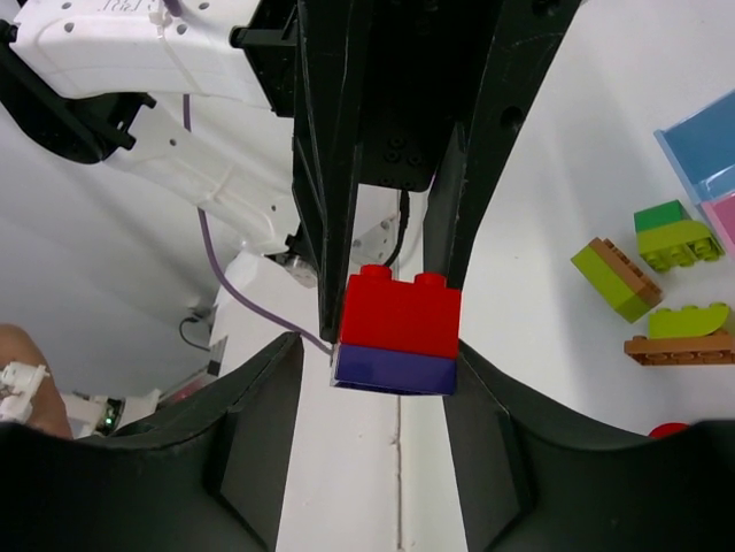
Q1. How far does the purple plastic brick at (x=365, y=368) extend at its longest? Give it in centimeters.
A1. 3.1 cm

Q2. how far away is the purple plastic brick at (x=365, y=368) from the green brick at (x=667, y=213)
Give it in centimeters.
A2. 32.0 cm

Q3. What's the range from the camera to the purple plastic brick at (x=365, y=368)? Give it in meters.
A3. 0.117 m

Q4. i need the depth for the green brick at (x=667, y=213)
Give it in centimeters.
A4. 33.5 cm

